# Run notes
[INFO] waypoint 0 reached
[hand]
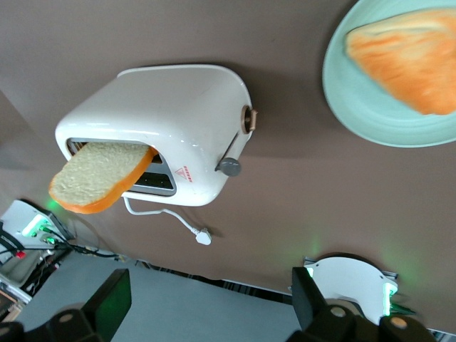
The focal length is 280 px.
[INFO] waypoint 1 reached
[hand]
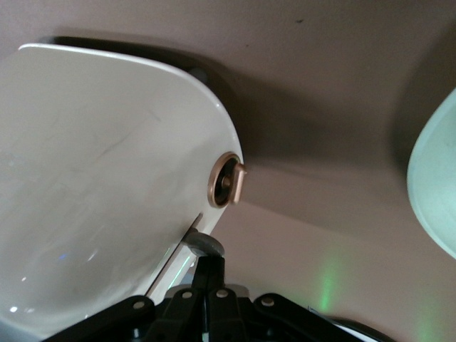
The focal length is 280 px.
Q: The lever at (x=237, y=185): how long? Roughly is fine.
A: 37 millimetres
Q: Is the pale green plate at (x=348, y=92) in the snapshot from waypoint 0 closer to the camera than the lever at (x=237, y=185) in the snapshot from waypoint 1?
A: nope
